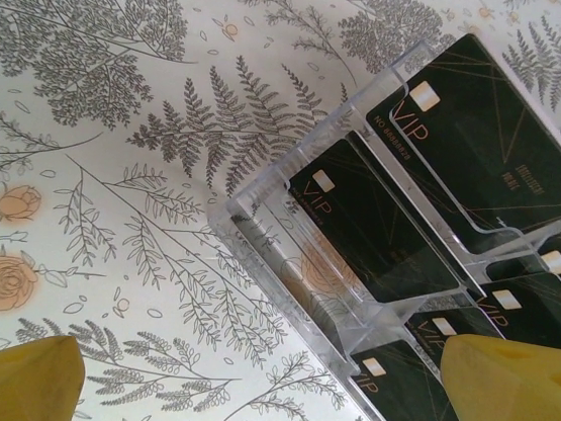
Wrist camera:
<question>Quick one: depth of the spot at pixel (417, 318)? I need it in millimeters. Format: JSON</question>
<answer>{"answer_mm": 199}</answer>
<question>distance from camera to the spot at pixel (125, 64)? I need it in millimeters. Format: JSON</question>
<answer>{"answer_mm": 226}</answer>
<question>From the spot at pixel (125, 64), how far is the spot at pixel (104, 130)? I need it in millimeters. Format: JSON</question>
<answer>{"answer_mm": 43}</answer>
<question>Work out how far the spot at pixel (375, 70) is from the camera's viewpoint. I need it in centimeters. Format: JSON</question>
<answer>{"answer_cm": 28.3}</answer>
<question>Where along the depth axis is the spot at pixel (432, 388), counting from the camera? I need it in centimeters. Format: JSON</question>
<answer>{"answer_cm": 20.6}</answer>
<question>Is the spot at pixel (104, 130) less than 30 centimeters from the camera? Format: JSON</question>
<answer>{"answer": true}</answer>
